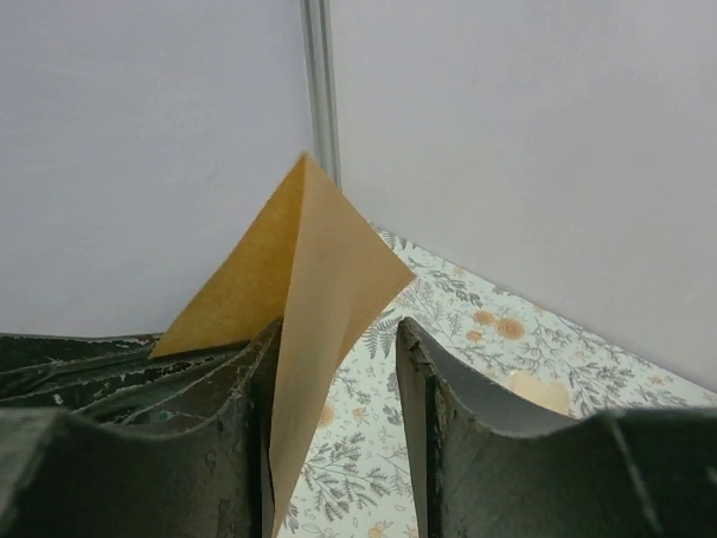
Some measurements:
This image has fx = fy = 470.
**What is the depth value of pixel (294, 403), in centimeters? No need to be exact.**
13 centimeters

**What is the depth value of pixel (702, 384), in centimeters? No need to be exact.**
60 centimeters

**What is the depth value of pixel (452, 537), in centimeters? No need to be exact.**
8 centimeters

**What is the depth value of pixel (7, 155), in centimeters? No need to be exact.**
45 centimeters

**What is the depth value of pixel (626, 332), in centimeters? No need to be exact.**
64 centimeters

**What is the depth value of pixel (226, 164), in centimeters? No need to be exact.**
66 centimeters

